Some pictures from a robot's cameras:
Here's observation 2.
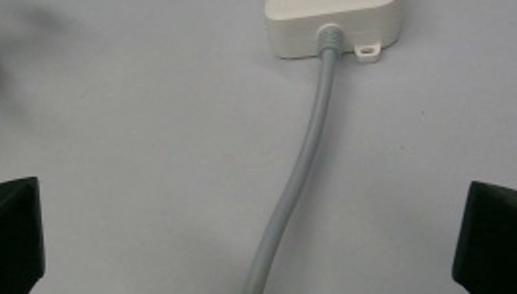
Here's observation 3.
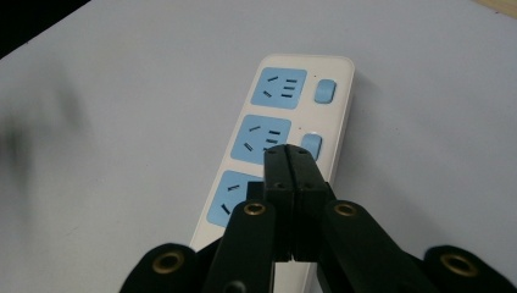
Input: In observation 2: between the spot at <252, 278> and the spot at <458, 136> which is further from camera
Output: The spot at <458, 136>, I'd say.
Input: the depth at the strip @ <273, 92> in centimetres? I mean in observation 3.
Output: Roughly 18.8 cm from the viewpoint.
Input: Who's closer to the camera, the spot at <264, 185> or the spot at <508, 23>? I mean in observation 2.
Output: The spot at <264, 185>, by the look of it.
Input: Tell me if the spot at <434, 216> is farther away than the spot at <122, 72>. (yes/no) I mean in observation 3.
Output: No.
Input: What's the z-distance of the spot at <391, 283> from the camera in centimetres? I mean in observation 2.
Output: The depth is 16.4 cm.
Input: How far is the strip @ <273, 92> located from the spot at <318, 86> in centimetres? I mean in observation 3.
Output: Around 3.2 cm, point to point.
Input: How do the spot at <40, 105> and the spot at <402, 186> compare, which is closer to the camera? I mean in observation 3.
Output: That would be the spot at <402, 186>.
